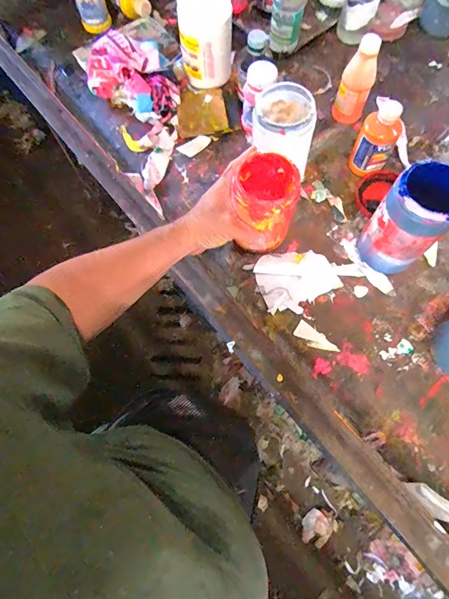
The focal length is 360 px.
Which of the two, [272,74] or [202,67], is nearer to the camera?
[272,74]

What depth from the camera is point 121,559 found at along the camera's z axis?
0.23m

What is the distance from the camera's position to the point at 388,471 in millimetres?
497

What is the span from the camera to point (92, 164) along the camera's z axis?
2.231ft

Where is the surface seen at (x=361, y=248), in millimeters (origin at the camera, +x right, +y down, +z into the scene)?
(224, -83, 590)

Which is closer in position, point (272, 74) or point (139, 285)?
point (139, 285)

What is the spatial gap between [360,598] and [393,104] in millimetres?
1530

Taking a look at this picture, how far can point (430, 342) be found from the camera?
1.829 ft

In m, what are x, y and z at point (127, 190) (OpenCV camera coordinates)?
(-0.180, -0.204, 0.672)

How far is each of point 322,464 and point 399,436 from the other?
0.93 m

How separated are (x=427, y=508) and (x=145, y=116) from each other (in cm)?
78.6

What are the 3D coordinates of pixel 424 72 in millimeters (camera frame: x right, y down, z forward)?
(421, -480, 754)

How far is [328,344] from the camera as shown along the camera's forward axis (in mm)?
559

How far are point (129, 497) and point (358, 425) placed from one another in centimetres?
37.3

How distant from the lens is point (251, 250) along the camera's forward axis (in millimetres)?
584

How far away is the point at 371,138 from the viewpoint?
0.59m

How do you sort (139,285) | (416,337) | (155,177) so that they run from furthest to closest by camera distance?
(155,177) > (416,337) > (139,285)

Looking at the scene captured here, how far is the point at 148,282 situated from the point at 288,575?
1.33 metres

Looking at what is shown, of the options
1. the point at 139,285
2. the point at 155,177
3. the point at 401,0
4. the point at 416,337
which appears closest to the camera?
the point at 139,285

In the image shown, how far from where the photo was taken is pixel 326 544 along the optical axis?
131.9 cm

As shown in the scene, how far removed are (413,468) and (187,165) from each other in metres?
0.62

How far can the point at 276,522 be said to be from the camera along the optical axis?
1.31m
